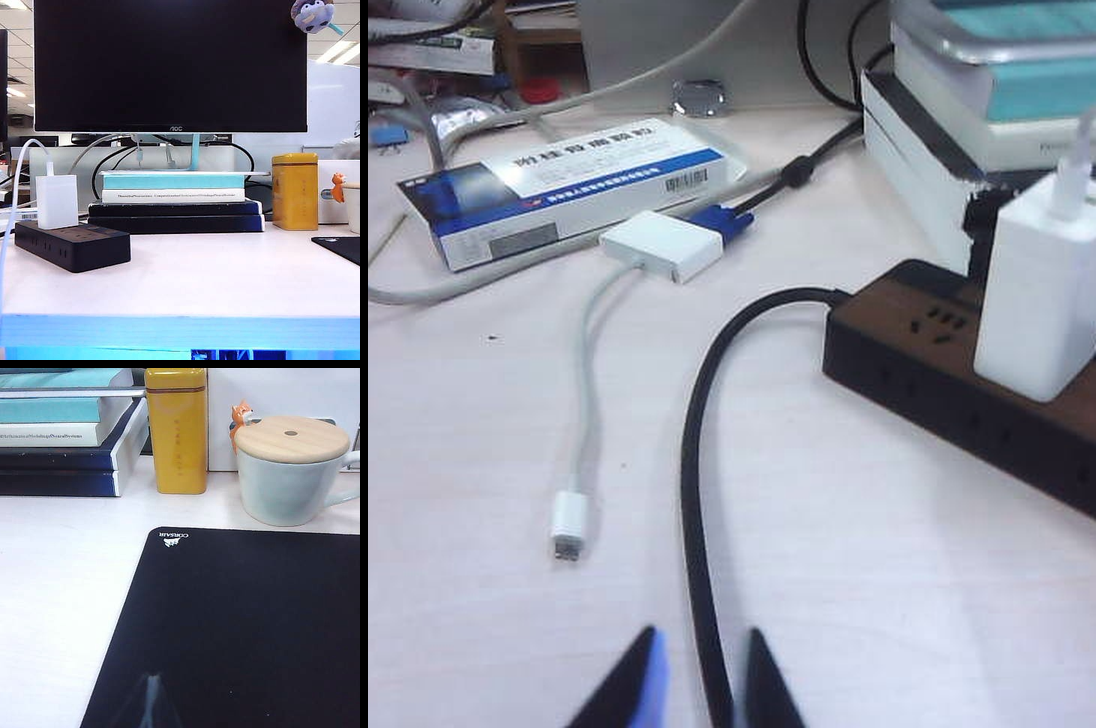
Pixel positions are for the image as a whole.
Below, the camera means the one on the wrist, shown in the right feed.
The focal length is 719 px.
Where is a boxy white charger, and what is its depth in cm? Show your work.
Position in the image: (1054, 290)
Opposite edges: (1016, 394), (1077, 176)
Size in pixels = √((1077 − 1016)² + (394 − 176)²) = 226 px
True size ≈ 8.3 cm
Depth = focal length × true size / size in pixels = 719 × 8.3 / 226 = 26.4 cm
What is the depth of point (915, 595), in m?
0.241
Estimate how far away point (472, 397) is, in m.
0.325
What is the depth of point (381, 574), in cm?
25.0
